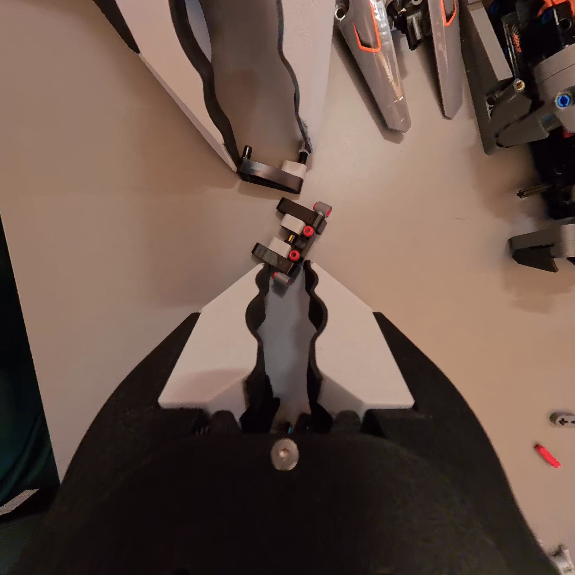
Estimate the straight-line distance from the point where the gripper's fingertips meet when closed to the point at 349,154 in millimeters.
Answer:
79

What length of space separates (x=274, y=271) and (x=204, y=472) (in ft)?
0.384

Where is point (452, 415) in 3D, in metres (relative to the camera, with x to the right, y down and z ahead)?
(0.041, 0.032, 0.060)

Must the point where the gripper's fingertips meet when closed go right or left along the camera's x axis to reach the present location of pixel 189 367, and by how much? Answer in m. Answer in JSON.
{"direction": "left", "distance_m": 0.030}

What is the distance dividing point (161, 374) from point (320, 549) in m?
0.054

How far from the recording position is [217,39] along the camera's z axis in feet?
0.500

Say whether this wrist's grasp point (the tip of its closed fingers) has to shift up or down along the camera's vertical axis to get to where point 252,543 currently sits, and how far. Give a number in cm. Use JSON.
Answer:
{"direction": "down", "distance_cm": 5.6}

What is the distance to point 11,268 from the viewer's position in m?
0.179

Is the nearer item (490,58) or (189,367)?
(189,367)

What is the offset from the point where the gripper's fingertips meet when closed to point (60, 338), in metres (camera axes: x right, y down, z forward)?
(-0.157, 0.050, 0.014)

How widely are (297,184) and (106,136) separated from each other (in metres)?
0.132

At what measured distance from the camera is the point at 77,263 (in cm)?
16.4

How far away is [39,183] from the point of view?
162 millimetres

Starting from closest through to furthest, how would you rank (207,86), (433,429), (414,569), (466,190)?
1. (414,569)
2. (433,429)
3. (207,86)
4. (466,190)

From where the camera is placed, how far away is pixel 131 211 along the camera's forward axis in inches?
6.33

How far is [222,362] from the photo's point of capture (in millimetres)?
73

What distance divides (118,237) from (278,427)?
167mm

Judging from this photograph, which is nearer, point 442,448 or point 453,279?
point 442,448

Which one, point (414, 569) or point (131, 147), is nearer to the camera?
point (414, 569)

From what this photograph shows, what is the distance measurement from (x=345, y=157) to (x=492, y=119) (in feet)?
0.272

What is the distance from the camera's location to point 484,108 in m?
0.140

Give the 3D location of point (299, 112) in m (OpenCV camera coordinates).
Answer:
(0.006, -0.086, 0.118)

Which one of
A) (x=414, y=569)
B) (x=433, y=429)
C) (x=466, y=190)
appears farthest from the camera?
(x=466, y=190)

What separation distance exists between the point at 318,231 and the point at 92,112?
169 mm

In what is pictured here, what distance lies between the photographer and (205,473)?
46mm

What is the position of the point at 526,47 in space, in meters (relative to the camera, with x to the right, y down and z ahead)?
(0.130, -0.131, 0.132)

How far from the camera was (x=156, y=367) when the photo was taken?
0.235 feet
